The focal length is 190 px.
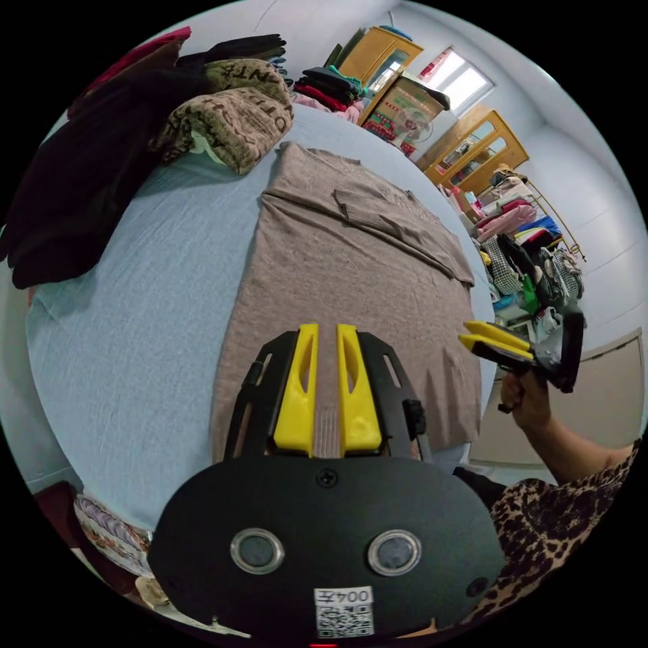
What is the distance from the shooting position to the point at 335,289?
0.255 metres

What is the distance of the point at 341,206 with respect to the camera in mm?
304

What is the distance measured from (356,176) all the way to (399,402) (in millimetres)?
508

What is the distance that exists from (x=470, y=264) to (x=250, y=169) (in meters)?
0.683

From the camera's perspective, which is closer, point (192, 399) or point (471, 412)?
point (192, 399)

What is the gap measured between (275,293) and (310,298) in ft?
0.148

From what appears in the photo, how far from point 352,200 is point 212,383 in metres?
0.383

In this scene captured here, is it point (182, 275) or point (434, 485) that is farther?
point (182, 275)

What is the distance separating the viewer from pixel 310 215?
273 millimetres

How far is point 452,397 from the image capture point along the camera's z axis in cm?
30.7

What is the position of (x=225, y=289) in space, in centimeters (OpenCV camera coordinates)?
(-11.8, -4.7, 19.7)

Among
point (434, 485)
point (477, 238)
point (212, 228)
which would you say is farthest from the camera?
point (477, 238)

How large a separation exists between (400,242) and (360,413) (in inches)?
14.60

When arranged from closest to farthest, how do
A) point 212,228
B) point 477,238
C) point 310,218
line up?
1. point 212,228
2. point 310,218
3. point 477,238

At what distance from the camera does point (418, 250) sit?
37.0cm

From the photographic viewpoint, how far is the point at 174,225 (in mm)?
183

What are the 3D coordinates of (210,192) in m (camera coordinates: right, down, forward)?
(-0.182, -0.213, 0.215)

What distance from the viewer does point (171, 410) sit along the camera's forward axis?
0.142 meters

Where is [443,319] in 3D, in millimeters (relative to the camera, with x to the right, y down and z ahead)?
(238, -23, 351)

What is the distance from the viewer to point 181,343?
0.164m

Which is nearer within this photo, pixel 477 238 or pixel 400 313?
pixel 400 313

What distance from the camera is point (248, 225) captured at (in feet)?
0.750

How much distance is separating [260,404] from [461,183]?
12.539 ft
